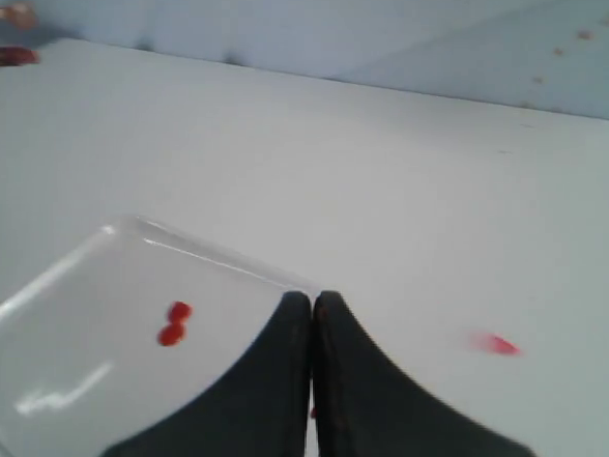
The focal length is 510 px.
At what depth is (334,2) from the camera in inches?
23.49

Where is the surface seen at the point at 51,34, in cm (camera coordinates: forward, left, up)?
(99.4, 49.4, 37.8)

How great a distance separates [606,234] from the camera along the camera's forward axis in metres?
0.40

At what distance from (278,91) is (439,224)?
338mm

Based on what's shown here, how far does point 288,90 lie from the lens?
2.220 ft

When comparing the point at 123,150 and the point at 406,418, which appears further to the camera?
the point at 123,150

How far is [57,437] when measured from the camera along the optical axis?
328mm

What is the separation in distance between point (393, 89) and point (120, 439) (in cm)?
48.9

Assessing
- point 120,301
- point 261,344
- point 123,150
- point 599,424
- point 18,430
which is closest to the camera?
point 261,344

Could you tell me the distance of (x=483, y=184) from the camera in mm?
467

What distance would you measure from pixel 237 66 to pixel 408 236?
45.8cm

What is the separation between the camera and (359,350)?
8.9 cm

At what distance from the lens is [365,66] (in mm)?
631

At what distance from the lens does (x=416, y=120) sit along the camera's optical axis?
57.1 cm

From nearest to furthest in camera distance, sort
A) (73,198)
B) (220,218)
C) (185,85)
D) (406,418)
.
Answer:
(406,418) < (220,218) < (73,198) < (185,85)

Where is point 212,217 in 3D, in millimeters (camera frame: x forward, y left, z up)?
(484, 87, 11)

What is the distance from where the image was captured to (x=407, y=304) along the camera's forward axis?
37.3 cm

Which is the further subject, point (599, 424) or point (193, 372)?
point (193, 372)

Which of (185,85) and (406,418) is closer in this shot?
(406,418)

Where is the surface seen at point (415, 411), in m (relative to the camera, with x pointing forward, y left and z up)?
(0.068, -0.015, -0.024)

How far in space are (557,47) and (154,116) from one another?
47.6cm

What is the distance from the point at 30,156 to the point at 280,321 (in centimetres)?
62.6

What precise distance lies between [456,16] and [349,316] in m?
0.51
